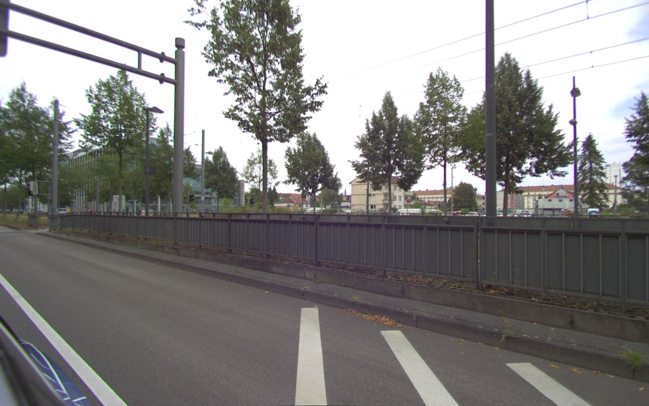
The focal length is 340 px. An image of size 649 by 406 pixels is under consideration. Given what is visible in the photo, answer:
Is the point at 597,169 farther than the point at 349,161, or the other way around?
the point at 597,169

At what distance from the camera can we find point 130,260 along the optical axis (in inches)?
394

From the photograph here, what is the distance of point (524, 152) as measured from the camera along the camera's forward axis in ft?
73.5

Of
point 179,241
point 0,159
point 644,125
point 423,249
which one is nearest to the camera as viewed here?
point 423,249

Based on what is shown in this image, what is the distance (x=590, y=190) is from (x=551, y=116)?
68.6 metres

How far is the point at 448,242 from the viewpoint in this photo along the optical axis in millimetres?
4639

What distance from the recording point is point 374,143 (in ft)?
109

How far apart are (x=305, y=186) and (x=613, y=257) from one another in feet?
119

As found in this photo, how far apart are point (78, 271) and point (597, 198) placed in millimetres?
93489

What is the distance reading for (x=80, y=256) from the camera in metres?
10.8

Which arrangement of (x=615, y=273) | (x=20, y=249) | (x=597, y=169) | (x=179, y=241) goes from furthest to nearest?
(x=597, y=169)
(x=20, y=249)
(x=179, y=241)
(x=615, y=273)

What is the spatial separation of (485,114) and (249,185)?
43618 millimetres

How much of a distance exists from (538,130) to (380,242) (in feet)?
72.4

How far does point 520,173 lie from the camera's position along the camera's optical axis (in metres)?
26.3

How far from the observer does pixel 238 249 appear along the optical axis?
25.4 ft

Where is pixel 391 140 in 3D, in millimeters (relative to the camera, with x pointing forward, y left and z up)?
(29564, -6295, 5213)

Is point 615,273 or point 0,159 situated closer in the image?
point 615,273

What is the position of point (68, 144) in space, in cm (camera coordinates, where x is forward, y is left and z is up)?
(2926, 2180, 485)

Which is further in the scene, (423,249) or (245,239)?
(245,239)

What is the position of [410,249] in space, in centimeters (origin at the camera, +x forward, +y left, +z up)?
(502, -136, -68)

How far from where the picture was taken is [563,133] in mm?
24092

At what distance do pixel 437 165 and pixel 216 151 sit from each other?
4144 cm

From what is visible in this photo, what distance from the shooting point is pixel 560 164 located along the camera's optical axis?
24.2m
